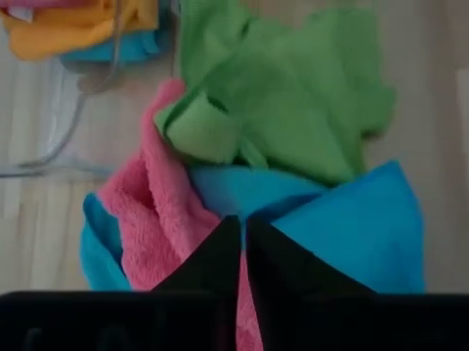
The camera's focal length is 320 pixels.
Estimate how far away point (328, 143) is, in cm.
18.1
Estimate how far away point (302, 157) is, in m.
0.187
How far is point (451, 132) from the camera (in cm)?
19.0
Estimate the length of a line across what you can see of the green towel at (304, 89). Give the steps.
True size ~ 14.8 cm
Edges: (180, 67), (393, 105)
Apparent size = sqrt((393 - 180)**2 + (105 - 67)**2) = 216 px
